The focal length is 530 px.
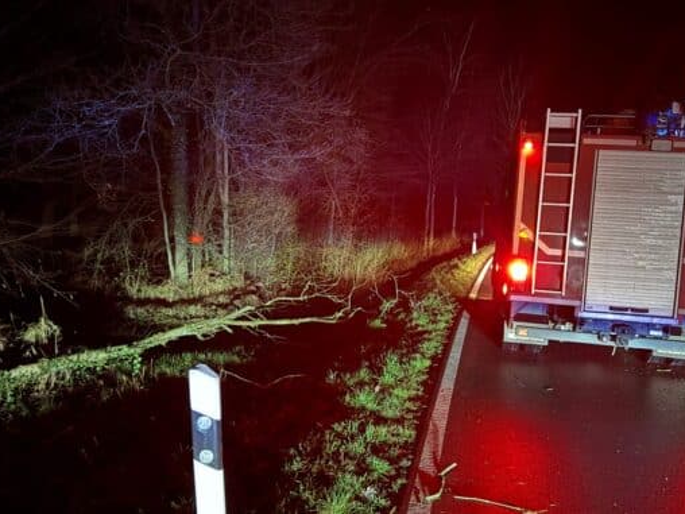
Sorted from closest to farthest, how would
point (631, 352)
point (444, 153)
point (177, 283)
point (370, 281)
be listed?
point (631, 352), point (177, 283), point (370, 281), point (444, 153)

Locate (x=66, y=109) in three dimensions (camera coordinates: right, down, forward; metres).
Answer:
(-3.90, -2.08, 7.58)

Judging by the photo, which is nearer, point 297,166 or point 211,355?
point 211,355

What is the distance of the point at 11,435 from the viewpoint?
4.88m

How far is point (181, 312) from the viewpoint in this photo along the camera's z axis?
380 inches

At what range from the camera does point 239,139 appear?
34.6 ft

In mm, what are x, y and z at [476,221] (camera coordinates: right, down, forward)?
(12360, -3223, 48011)

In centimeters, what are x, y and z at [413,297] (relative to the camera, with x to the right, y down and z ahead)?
(146, 83, 1076)

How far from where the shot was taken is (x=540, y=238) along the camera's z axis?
266 inches

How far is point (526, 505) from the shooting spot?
3.83 metres

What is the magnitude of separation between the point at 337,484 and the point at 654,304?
490 centimetres

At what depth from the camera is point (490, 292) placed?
12.7 metres

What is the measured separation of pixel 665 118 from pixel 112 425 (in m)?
7.31

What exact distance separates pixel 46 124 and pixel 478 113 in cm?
2514

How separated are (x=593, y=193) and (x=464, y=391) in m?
2.96

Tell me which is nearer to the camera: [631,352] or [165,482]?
[165,482]

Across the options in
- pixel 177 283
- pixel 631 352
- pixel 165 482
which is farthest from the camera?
pixel 177 283

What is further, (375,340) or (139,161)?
(139,161)

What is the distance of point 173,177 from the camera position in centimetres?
1130

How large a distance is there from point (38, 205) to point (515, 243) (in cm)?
986

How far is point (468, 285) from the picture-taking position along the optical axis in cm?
1348

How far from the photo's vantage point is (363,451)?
4333mm

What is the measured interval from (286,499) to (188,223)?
29.8 feet
